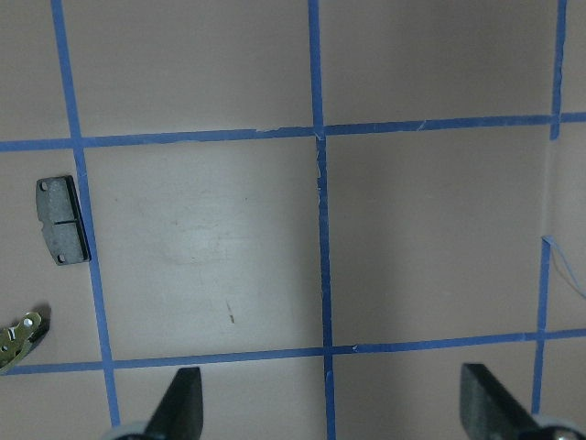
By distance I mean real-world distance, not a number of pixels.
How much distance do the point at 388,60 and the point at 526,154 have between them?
0.571ft

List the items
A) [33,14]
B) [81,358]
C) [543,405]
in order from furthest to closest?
1. [543,405]
2. [81,358]
3. [33,14]

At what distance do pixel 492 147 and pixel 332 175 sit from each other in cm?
16.8

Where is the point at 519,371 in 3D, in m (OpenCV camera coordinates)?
(0.259, 0.173, 0.490)

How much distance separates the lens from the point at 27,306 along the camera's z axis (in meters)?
0.451

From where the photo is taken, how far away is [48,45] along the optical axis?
40.4 centimetres

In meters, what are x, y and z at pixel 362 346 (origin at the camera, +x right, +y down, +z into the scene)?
(0.075, 0.140, 0.476)

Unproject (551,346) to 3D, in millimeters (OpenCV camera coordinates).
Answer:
(294, 143, 485)

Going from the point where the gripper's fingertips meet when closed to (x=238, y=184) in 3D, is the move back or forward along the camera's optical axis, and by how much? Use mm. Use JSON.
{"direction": "forward", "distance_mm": 276}

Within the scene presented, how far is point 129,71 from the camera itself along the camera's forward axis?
41.2 cm

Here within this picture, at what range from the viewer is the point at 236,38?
410 mm

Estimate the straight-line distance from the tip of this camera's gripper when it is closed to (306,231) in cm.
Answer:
29.2

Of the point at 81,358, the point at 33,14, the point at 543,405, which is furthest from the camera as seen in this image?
the point at 543,405

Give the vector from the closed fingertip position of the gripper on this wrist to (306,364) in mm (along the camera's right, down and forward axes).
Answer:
(0, 103, 316)

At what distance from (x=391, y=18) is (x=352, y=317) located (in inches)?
12.18

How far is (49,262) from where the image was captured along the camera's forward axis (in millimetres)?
443

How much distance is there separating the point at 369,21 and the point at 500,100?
15.5 cm

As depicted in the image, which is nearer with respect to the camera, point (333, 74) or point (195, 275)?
point (333, 74)

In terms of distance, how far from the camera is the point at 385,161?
1.437ft

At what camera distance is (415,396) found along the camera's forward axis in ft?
1.609

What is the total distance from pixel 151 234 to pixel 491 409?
0.383 meters

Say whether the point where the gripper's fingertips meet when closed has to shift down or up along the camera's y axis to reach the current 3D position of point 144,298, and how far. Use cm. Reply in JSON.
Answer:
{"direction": "down", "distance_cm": 2.5}

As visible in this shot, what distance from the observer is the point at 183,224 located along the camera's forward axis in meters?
0.442

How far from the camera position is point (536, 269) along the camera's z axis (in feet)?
1.530

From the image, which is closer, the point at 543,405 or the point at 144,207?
the point at 144,207

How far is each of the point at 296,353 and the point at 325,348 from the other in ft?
0.109
